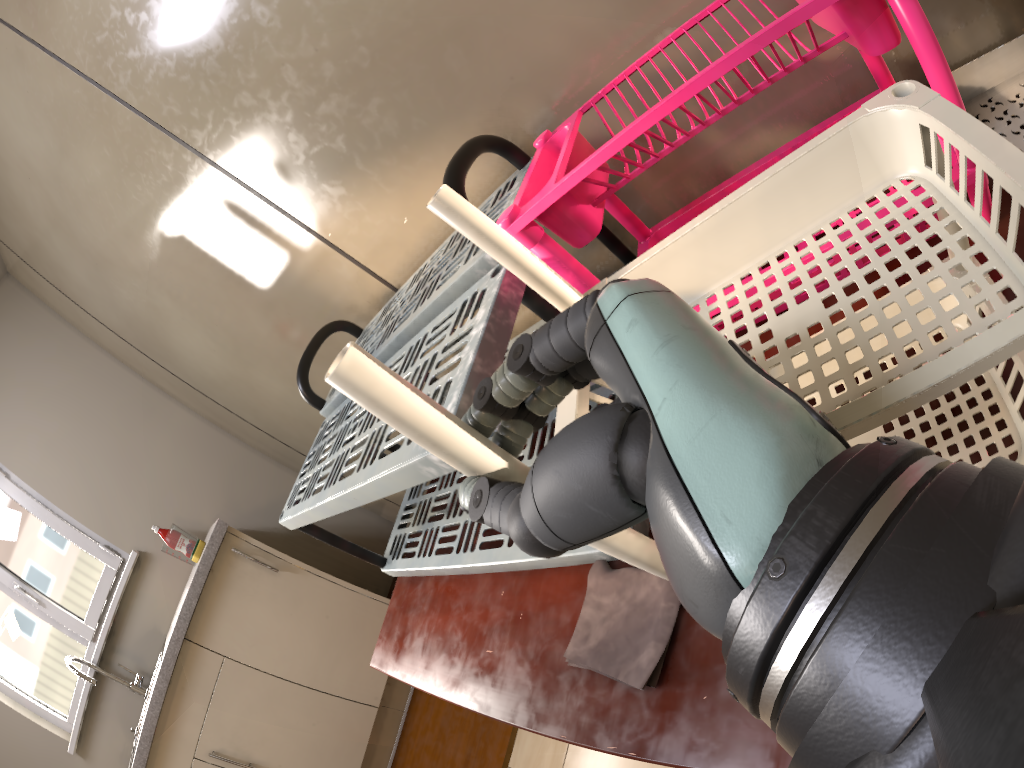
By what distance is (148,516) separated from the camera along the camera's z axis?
1.516m

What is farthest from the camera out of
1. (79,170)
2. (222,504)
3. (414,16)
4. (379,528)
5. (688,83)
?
(379,528)

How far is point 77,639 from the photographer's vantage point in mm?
1153

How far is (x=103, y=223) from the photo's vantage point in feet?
2.857

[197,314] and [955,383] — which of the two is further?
[197,314]

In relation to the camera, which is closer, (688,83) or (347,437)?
(688,83)

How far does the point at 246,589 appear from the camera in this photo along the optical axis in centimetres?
124.6

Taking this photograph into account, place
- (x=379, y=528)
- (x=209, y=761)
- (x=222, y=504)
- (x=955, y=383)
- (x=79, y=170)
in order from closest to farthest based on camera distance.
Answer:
(x=955, y=383) < (x=79, y=170) < (x=209, y=761) < (x=222, y=504) < (x=379, y=528)

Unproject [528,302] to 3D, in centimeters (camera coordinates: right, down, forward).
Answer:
(1.6, -7.9, 44.9)

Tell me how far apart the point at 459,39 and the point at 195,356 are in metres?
1.364

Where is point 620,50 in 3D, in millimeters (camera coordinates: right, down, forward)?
(124, -382, 436)

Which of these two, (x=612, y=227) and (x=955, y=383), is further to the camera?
(x=612, y=227)

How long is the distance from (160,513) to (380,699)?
1.187 metres

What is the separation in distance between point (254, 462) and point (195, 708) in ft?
3.790

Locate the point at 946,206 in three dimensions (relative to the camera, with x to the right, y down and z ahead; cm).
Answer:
(20.7, -8.5, 14.5)

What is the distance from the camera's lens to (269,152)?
0.648m

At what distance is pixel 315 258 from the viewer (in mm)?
839

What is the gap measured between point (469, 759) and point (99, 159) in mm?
1888

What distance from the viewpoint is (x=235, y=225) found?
0.804 meters

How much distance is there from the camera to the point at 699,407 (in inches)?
3.31

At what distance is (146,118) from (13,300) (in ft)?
5.751

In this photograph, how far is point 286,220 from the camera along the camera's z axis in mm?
770

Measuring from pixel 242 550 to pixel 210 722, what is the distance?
60.4cm
